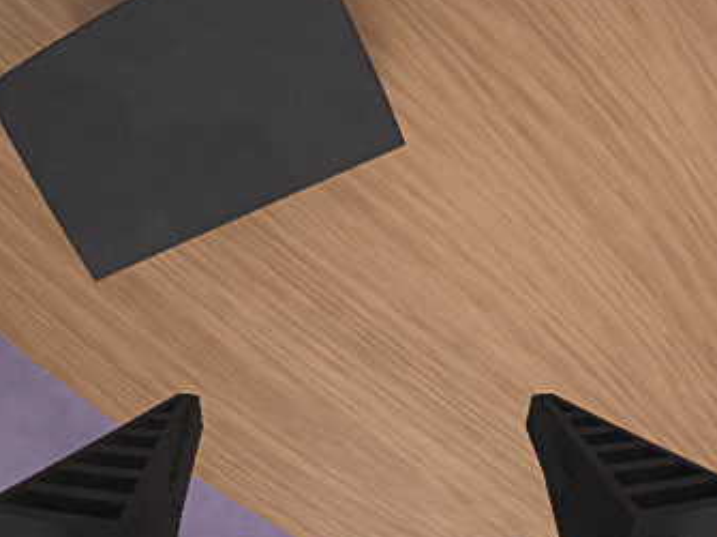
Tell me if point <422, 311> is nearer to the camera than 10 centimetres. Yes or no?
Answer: No
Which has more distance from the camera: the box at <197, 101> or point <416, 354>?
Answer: Point <416, 354>
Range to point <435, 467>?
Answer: 35 centimetres
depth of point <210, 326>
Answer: 30 centimetres
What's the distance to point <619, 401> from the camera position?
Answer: 33 centimetres
